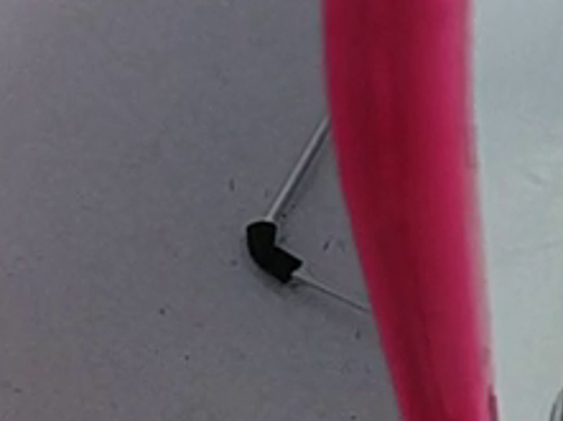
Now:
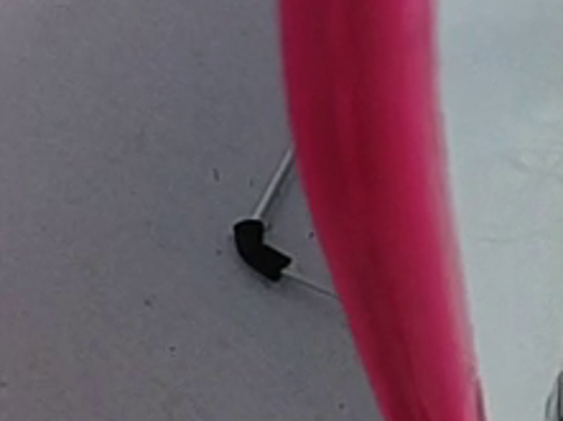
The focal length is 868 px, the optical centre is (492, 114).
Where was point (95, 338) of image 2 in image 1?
[109, 345]
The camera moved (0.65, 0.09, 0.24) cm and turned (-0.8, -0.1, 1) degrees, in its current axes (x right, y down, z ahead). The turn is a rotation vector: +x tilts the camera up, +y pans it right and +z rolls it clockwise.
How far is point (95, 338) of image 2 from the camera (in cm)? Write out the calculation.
Same point in image 1: (109, 345)
Lens distortion: too large to triangulate
Depth ~ 26.8 cm
